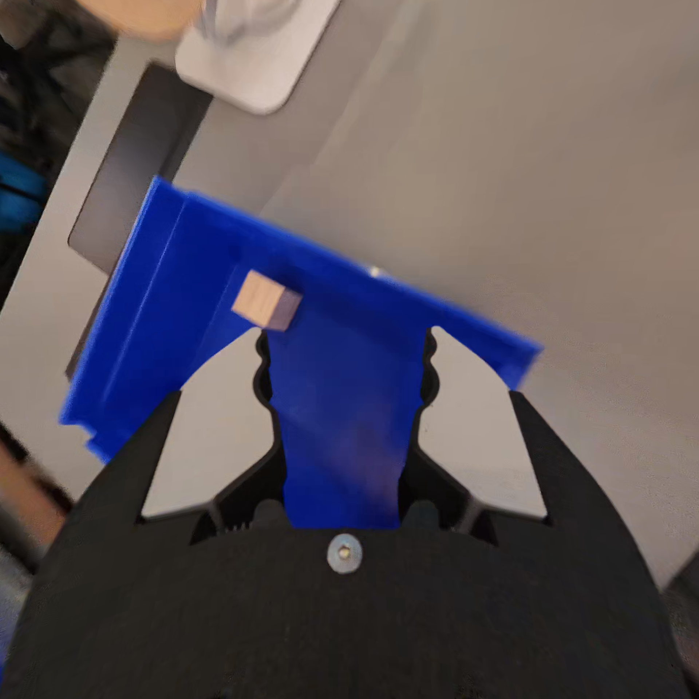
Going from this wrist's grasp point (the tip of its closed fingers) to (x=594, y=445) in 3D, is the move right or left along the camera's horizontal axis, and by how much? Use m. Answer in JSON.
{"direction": "right", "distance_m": 0.188}

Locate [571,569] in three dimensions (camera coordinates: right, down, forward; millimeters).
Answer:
(38, 38, 51)

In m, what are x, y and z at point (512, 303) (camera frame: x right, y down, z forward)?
(0.134, -0.038, 0.242)

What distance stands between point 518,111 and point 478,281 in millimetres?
145

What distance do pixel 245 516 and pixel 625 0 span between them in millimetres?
421

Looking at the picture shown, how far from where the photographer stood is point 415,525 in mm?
56

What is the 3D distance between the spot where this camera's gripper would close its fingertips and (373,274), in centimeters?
4.5

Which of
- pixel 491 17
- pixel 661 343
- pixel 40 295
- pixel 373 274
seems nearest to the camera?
pixel 373 274

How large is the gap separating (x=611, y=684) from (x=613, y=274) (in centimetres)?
27.0

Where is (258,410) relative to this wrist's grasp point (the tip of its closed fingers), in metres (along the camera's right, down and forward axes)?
(-0.024, 0.027, -0.062)

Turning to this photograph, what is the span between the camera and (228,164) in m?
0.322

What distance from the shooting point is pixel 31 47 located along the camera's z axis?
4.237 ft

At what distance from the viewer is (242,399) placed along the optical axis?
8.5 cm

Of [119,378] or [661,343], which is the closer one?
[661,343]

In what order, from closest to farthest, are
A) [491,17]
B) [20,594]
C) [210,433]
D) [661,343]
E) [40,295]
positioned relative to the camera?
1. [210,433]
2. [661,343]
3. [491,17]
4. [20,594]
5. [40,295]

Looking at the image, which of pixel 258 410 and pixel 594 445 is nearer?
pixel 258 410

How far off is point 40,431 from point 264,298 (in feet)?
1.295

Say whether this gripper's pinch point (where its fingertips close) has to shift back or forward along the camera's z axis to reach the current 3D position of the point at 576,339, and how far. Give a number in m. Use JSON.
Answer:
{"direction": "forward", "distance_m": 0.085}

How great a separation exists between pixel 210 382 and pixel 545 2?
0.391 m

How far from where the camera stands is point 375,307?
10.50 inches

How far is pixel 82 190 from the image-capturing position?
0.382 meters

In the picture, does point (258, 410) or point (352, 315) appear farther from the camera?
point (352, 315)

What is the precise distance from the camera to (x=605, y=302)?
0.224 meters

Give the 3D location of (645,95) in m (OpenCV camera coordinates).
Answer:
(0.223, -0.192, 0.221)

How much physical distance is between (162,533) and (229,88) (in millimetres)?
426

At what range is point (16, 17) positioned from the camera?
5.083ft

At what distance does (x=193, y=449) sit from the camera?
7.1cm
